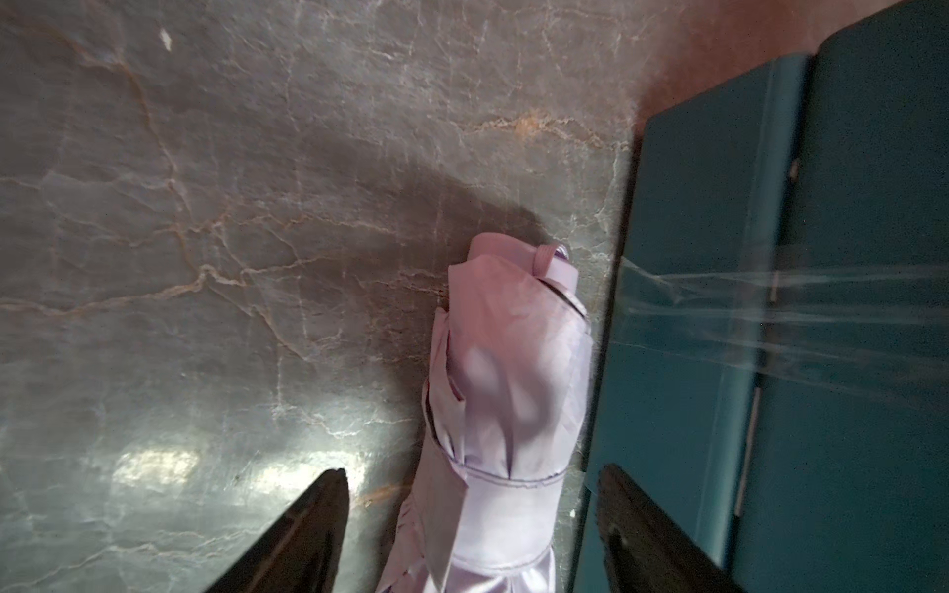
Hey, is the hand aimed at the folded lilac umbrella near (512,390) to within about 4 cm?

Yep

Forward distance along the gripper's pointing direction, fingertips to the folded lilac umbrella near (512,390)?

Around 1.9 cm

